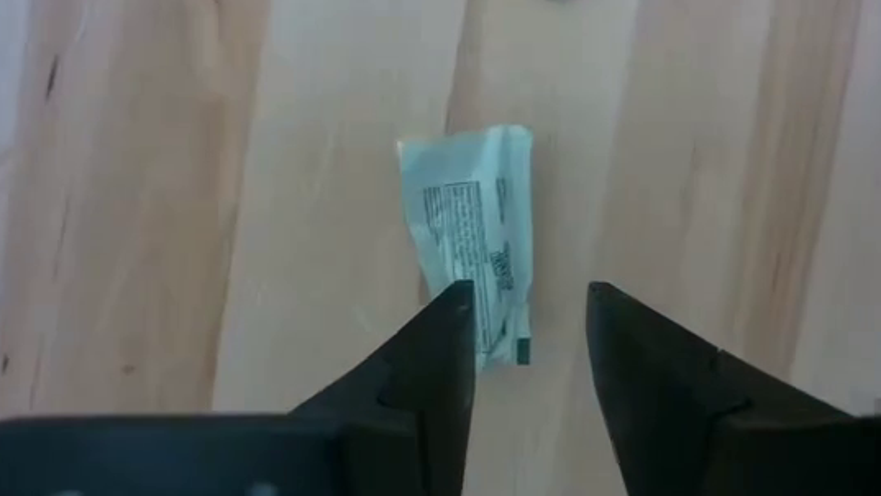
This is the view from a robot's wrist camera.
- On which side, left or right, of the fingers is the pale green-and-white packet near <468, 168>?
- left
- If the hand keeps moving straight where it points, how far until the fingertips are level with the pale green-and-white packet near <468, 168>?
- 2.9 centimeters
